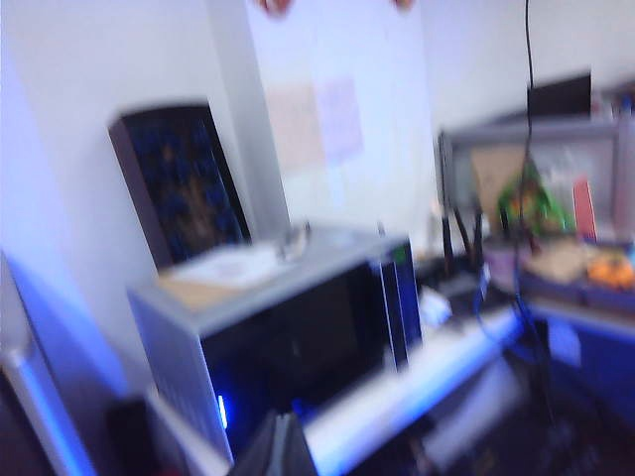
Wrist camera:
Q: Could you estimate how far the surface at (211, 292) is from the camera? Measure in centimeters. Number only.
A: 77.3
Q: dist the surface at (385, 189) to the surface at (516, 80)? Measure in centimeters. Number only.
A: 101.4
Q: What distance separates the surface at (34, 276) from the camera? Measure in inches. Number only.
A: 39.1
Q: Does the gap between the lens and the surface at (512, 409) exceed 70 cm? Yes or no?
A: Yes.
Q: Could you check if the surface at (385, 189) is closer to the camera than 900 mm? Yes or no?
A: No.
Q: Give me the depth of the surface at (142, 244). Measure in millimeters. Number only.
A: 1124
